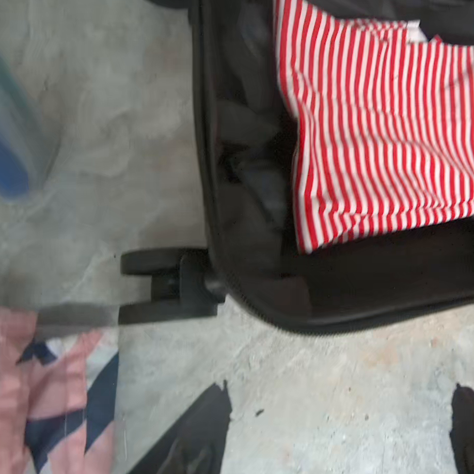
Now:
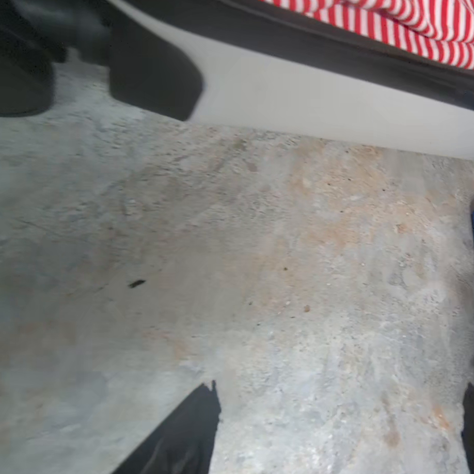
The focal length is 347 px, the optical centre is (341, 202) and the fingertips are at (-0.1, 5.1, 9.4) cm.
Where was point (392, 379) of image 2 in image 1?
[435, 467]
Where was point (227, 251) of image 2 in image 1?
[311, 381]
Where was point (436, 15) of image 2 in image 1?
[445, 190]
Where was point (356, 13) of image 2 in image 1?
[387, 218]
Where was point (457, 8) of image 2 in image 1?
[462, 178]
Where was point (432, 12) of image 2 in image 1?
[442, 188]
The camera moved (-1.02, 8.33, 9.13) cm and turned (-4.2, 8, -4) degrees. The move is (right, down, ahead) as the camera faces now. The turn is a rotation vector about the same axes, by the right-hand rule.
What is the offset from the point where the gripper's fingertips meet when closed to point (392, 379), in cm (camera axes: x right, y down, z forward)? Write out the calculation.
Same point in image 1: (435, 467)
Lens distortion: small, but non-square pixels can throw off triangulation
Estimated depth ≈ 21.8 cm
Right of the camera ≈ 3.2 cm
Down from the camera ≈ 10.3 cm
From the fingertips = (right, down, depth) − fingertips = (3.2, 10.3, 21.8) − (-0.1, 5.1, 9.4) = (3.3, 5.2, 12.4) cm
Is that point where the fingertips would close? no
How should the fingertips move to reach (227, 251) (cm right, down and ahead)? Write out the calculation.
Same point in image 1: (311, 381)
Lens distortion: small, but non-square pixels can throw off triangulation
Estimated depth ≈ 17.9 cm
Right of the camera ≈ -5.9 cm
Down from the camera ≈ 2.3 cm
From the fingertips = (right, down, depth) − fingertips = (-5.9, 2.3, 17.9) − (-0.1, 5.1, 9.4) = (-5.8, -2.8, 8.5) cm
Is that point where the fingertips would close? no
